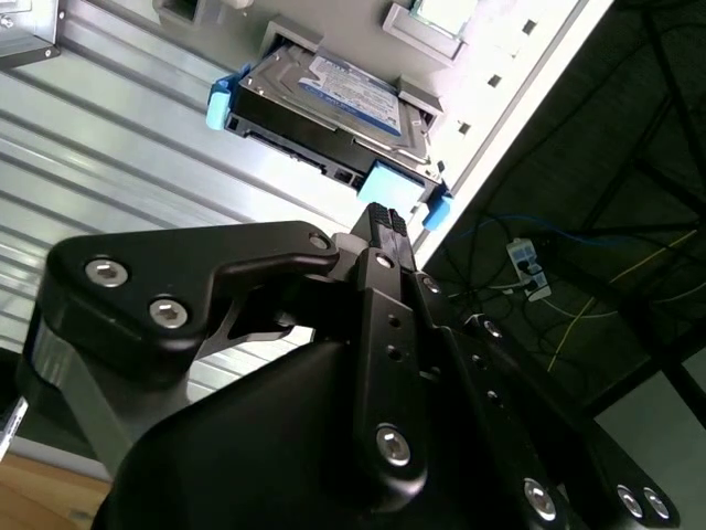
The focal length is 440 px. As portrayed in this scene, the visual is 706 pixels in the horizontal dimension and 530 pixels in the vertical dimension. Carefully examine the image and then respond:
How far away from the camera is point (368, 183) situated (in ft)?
0.661

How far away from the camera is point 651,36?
0.998 meters

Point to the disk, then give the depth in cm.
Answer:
(332, 93), 22.9 cm

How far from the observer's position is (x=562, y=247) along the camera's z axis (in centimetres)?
131.3

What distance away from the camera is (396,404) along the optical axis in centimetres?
7.3

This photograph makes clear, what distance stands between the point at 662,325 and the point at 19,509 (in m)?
1.908

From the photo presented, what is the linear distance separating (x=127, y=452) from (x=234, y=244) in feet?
0.155

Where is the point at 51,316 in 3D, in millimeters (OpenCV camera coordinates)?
(-49, 9, 70)

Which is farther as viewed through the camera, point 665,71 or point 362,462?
point 665,71

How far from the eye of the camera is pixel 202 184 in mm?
381

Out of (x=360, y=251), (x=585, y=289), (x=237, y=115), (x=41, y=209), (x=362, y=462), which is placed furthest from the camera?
(x=585, y=289)

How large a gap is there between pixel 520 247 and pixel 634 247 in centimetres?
34.3

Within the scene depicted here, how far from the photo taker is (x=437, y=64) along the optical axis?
0.309 m

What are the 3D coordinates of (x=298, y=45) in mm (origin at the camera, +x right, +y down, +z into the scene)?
(-34, -138, 276)

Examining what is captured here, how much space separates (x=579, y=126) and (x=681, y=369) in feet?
2.275

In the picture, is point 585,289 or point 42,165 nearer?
point 42,165

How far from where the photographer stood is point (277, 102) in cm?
18.7

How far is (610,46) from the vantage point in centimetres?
102.2
